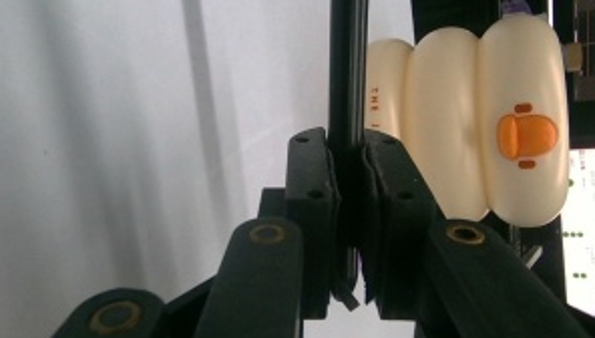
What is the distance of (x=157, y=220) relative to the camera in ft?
0.357

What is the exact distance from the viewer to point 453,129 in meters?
0.183

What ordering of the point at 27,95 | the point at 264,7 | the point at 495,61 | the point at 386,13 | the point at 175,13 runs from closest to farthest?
1. the point at 27,95
2. the point at 175,13
3. the point at 264,7
4. the point at 495,61
5. the point at 386,13

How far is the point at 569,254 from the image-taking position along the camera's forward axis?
4.959ft

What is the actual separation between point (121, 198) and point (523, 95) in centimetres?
15.2

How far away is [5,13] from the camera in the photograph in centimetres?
7.8

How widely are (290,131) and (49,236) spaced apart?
0.336 ft

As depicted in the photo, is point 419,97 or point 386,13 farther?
point 386,13

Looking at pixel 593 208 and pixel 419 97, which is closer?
pixel 419 97

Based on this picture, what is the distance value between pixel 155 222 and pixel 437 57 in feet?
0.474

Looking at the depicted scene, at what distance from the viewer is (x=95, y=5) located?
9.5 cm

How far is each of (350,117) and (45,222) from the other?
61 millimetres

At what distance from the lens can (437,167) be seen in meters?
0.190

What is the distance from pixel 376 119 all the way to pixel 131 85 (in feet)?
0.392

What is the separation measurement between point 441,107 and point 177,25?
117mm

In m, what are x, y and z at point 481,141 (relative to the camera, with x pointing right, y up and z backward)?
(0.078, 0.012, -0.182)

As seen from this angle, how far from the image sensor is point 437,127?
185mm

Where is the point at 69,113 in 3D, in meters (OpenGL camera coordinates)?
(-0.046, 0.011, -0.089)

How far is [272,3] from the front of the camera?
0.533 ft

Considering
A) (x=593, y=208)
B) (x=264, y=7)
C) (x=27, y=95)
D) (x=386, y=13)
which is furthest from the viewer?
(x=593, y=208)

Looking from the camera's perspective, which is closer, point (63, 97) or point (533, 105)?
point (63, 97)

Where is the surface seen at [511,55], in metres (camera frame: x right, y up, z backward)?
(0.089, 0.047, -0.178)

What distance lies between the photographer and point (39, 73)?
83 millimetres
